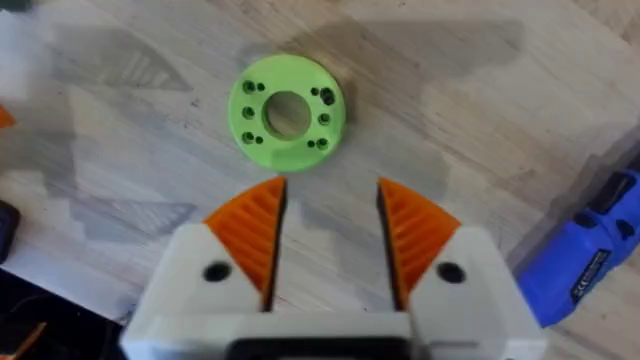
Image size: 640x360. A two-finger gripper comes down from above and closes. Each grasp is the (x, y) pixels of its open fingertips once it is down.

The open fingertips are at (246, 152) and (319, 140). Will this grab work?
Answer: No

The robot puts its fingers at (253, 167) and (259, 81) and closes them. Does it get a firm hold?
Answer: No

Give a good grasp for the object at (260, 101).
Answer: [[224, 78], [286, 110]]

